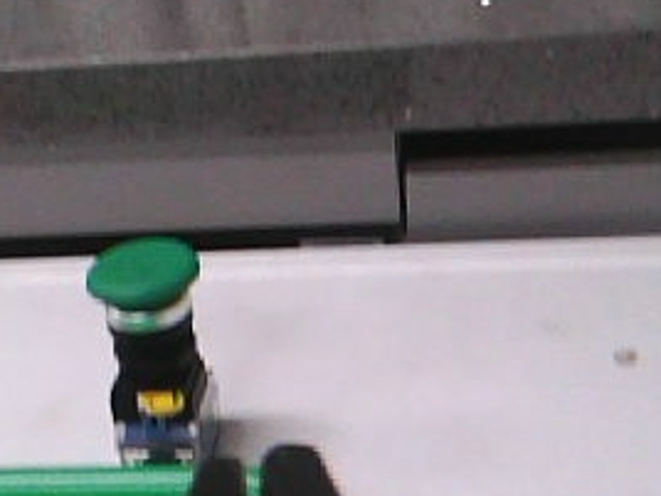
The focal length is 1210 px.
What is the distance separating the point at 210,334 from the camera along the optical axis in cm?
50.9

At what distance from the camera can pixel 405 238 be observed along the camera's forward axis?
0.58 meters

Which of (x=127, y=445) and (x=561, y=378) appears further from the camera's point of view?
(x=561, y=378)

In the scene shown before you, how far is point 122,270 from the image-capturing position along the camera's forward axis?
1.307 feet

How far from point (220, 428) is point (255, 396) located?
2.3 cm

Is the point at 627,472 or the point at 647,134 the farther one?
the point at 647,134

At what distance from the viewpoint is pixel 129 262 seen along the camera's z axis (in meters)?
0.40

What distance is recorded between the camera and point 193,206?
1.873 feet

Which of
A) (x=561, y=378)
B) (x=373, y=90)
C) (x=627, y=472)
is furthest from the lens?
(x=373, y=90)

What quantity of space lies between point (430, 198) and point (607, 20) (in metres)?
0.11

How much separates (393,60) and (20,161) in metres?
0.18

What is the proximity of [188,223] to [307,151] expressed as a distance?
7.0 cm

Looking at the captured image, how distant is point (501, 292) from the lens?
51.9 cm

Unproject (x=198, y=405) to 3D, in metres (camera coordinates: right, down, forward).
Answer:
(-0.045, 0.054, 0.417)

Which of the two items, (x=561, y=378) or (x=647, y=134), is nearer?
(x=561, y=378)

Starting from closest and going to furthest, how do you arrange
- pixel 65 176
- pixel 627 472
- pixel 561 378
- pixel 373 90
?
1. pixel 627 472
2. pixel 561 378
3. pixel 373 90
4. pixel 65 176

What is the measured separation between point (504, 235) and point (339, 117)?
0.330 ft

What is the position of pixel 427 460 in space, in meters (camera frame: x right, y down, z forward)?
(0.033, 0.073, 0.425)

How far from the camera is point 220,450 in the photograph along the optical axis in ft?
1.44

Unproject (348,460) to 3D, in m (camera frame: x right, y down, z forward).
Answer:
(0.006, 0.074, 0.429)

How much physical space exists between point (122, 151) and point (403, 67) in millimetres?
136

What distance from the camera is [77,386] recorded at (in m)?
0.48

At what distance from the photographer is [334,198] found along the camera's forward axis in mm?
564
